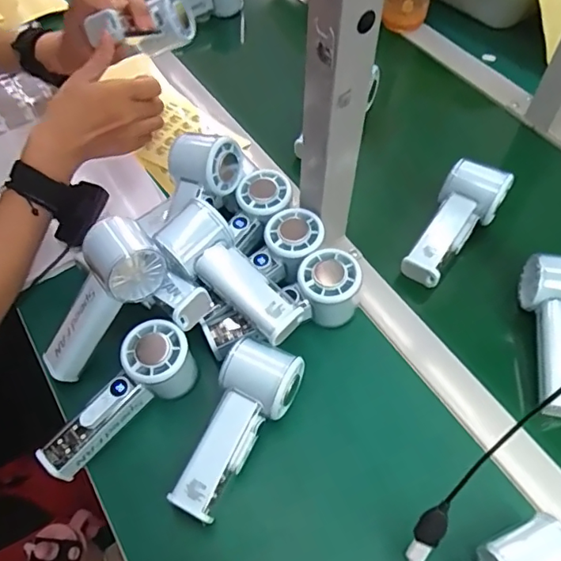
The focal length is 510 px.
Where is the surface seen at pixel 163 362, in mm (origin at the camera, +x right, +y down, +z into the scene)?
(-99, 70, 423)

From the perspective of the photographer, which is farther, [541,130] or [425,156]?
[425,156]

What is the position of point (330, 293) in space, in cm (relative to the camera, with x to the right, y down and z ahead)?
(4.4, 1.3, 46.9)

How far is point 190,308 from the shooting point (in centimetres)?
45.0

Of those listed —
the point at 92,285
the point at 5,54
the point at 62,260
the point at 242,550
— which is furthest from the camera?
the point at 5,54

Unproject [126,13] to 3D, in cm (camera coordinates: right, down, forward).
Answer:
(-16.1, -27.5, 54.2)

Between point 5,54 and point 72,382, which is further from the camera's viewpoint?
point 5,54

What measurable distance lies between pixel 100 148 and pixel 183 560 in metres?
0.406

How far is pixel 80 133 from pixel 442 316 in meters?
0.616

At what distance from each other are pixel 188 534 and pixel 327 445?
0.139 meters

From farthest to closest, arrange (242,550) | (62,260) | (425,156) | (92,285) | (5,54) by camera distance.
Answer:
(425,156) → (5,54) → (62,260) → (92,285) → (242,550)

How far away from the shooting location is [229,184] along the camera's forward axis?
53.4 centimetres

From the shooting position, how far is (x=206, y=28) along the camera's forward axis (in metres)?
0.875

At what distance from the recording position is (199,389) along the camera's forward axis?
1.535ft

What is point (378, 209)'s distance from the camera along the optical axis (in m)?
0.936

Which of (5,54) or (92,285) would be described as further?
(5,54)

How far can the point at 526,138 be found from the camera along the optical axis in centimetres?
71.0

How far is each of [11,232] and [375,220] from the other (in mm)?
622

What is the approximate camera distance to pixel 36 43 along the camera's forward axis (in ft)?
1.986

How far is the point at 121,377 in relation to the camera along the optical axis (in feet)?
1.405

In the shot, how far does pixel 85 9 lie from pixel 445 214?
1.420 ft

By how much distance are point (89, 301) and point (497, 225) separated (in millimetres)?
603

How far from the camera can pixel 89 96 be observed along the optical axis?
516 mm
